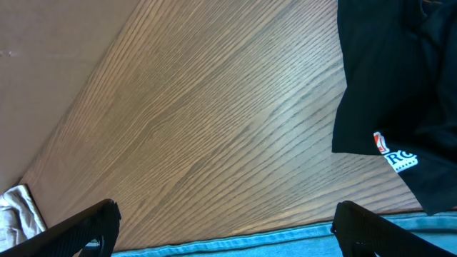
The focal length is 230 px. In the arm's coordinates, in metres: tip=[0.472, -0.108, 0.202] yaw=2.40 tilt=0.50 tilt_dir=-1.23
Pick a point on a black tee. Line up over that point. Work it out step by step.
Black tee: at (397, 108)
Where the gripper would land: (302, 125)
Offset right in the image ~ 0.090 m
Offset up in the image ~ 0.028 m
Image right, in the arm's axes = (cos(yaw), sin(yaw)) = (cos(2.40), sin(2.40)) = (-0.737, 0.675)
Image up, in the arm's axes = (-sin(yaw), cos(yaw)) = (-0.675, -0.737)
Move = offset right * image right + offset up * image up = 0.090 * (-0.737, 0.675) + 0.028 * (-0.675, -0.737) = (-0.085, 0.040) m
Goal = tip + move = (0.472, -0.108) + (-0.085, 0.040) = (0.387, -0.068) m
Length of the move = sqrt((-0.085)**2 + 0.040**2) = 0.094 m
Lined up to begin with (within 0.02 m)? 0.094 >= 0.02, so no
